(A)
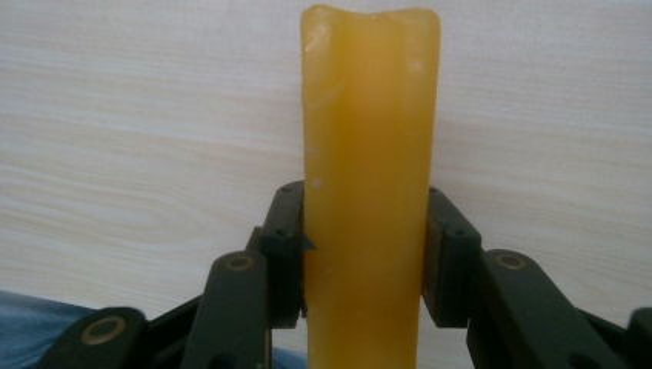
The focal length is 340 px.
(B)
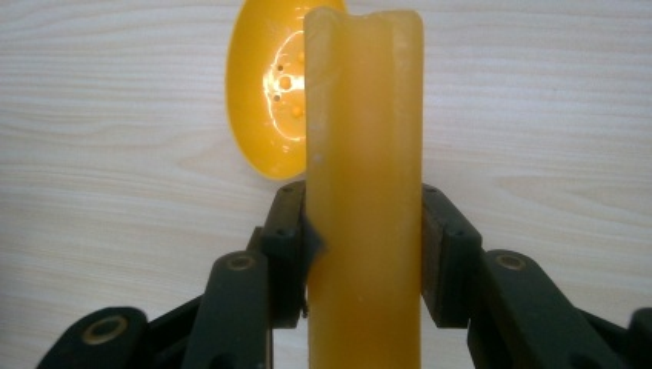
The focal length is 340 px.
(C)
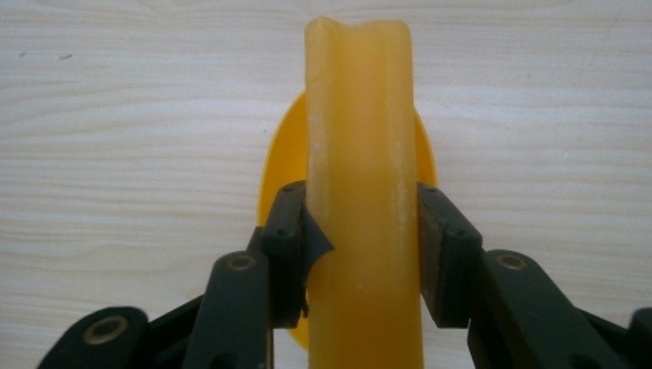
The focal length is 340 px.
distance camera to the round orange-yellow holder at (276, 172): 155 mm
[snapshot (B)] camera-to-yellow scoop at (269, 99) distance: 213 mm
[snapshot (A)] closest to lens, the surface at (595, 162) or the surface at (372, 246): the surface at (372, 246)
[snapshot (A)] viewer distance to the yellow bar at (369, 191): 78 mm
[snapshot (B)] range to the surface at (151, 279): 278 mm
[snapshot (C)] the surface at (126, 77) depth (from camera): 213 mm
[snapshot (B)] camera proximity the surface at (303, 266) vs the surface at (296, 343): the surface at (303, 266)
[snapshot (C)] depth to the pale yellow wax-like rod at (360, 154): 85 mm
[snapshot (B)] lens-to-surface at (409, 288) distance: 84 mm
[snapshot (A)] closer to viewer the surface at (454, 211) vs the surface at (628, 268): the surface at (454, 211)
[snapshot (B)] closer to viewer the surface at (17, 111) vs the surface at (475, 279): the surface at (475, 279)
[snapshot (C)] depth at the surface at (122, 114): 214 mm
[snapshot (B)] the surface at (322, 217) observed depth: 83 mm
